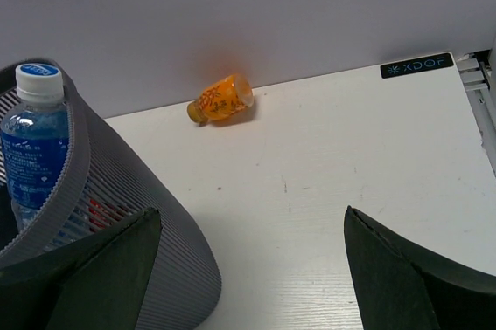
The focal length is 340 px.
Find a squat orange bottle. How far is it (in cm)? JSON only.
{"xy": [224, 99], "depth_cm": 58.0}
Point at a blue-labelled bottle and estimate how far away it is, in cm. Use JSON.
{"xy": [33, 129], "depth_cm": 26.4}
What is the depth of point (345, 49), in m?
0.572
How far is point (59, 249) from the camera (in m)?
0.097
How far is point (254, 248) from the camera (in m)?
0.484
